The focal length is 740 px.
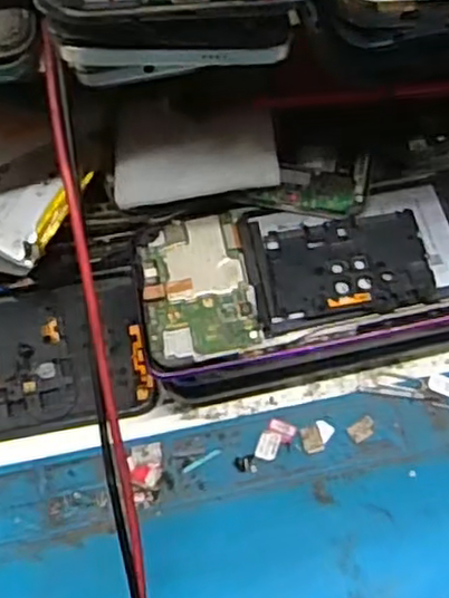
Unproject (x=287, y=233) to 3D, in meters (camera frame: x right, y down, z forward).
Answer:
(0.028, -0.029, 0.320)

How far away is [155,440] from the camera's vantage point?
1.110ft

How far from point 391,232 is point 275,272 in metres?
0.054

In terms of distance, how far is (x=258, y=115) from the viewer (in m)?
0.331

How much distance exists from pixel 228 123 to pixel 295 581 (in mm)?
199

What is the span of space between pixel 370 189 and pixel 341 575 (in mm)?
167

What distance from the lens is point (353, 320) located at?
0.300 metres

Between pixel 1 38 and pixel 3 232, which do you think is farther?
pixel 3 232

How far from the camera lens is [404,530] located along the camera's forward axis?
0.307 m

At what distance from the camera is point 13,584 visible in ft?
1.039

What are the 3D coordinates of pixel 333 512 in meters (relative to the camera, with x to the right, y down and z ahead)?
(0.047, 0.091, 0.313)

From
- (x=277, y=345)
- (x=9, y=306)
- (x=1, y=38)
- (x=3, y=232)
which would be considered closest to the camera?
(x=1, y=38)

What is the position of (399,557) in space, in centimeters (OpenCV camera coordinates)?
(7.3, 10.7, 30.2)

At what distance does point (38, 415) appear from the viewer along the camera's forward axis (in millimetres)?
350

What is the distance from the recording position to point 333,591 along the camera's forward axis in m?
0.299

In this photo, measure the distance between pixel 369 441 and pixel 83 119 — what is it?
0.645 ft

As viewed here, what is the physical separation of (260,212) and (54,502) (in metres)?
0.152

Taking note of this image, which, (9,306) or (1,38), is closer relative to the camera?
(1,38)

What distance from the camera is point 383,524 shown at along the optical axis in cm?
30.9

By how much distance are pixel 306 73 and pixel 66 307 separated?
161 mm

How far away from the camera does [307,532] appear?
0.311 m

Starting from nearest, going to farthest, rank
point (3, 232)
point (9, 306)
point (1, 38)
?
point (1, 38) → point (3, 232) → point (9, 306)
